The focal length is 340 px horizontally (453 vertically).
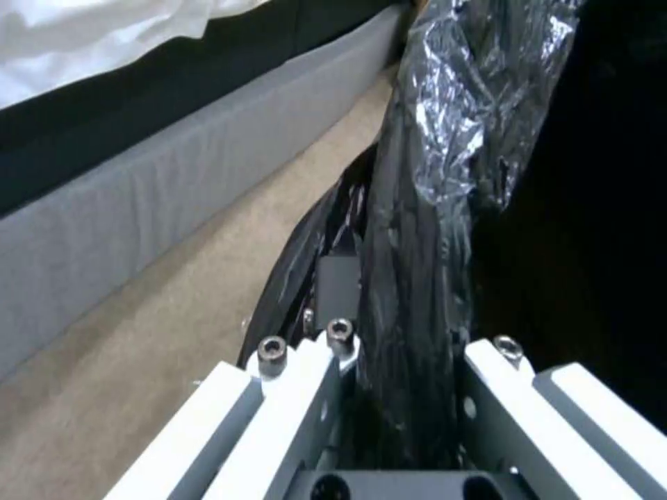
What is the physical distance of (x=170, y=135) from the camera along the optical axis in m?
0.464

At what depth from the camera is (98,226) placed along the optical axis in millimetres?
413

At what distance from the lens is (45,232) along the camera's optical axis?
35.6 cm

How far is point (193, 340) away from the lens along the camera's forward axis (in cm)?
50.5

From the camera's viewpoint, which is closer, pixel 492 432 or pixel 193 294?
pixel 492 432

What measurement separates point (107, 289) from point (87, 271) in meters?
0.050

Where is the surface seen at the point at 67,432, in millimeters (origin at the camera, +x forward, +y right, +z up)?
(393, -316, -164)

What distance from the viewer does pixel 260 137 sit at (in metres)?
0.658

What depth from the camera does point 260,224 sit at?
0.677m

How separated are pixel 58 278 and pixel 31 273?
0.033 metres

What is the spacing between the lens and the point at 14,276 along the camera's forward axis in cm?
34.5

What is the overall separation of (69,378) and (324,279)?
46.7 cm

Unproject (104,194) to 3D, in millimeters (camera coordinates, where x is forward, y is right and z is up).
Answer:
(402, -277, 48)

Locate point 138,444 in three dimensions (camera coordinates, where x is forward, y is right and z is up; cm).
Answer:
(41.0, -24.1, -18.2)

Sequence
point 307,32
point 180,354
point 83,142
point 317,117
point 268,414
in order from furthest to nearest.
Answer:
point 317,117 > point 307,32 > point 180,354 > point 83,142 > point 268,414

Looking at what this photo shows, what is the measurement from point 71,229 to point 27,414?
0.172 metres

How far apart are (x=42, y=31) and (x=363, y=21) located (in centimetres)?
88.4

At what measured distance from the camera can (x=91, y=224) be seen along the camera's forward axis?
1.324 ft

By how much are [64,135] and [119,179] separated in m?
0.079

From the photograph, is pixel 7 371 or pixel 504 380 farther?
pixel 7 371

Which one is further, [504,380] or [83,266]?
[83,266]

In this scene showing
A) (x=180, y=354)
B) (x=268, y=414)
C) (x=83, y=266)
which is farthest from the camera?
(x=180, y=354)

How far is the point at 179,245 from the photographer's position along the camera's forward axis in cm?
58.4
